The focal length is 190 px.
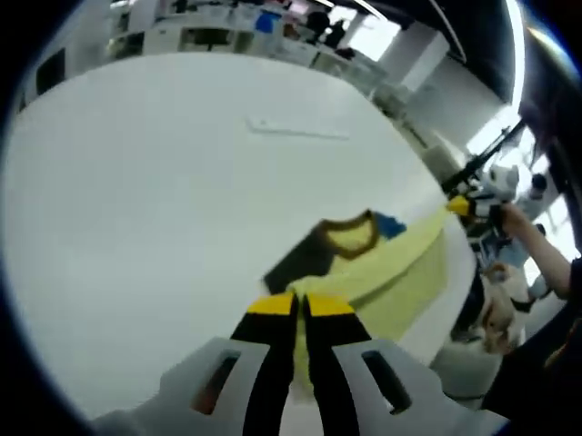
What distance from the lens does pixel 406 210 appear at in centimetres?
42.8

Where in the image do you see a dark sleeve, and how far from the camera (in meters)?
(296, 259), 0.242 meters

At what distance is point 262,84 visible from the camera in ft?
1.602

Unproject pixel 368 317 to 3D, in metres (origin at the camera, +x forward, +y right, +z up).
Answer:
(0.221, 0.095, -0.141)

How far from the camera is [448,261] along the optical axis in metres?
0.412

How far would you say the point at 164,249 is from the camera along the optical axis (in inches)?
7.17

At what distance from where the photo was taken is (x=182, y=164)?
0.247m

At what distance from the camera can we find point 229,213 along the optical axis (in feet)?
0.797

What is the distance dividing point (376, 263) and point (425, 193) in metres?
0.495

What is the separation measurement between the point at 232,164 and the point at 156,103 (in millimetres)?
266

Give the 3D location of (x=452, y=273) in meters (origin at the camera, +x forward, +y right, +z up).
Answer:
(0.393, 0.432, -0.172)

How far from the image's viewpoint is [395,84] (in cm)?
296.8

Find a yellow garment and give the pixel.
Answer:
(400,273)

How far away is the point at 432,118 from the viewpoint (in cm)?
345.0

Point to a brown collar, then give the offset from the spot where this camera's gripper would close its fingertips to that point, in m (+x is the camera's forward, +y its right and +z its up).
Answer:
(351, 236), offset (0.174, 0.087, 0.012)

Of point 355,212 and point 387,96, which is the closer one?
point 355,212

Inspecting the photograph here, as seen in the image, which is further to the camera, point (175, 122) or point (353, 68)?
point (353, 68)

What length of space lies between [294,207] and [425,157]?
2.368m

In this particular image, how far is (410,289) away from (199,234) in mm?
344

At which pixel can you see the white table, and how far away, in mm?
(164, 200), 210 mm
